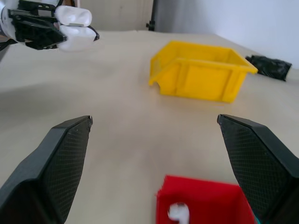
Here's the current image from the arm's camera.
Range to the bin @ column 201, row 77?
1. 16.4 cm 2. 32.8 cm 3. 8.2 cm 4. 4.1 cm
2.
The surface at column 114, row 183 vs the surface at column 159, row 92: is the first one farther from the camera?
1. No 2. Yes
1.
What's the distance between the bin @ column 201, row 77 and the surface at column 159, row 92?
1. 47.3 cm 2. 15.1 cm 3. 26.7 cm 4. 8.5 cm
4.
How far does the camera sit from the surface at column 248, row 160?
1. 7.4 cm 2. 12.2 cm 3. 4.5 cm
1.
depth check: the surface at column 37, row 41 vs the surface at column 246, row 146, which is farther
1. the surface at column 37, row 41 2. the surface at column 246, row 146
1.
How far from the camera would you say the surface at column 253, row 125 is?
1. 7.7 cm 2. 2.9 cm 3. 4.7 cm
1.
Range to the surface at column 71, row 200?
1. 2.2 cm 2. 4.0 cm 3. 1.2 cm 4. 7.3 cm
4.
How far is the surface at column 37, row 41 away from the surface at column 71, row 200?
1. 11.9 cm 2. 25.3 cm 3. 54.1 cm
2.
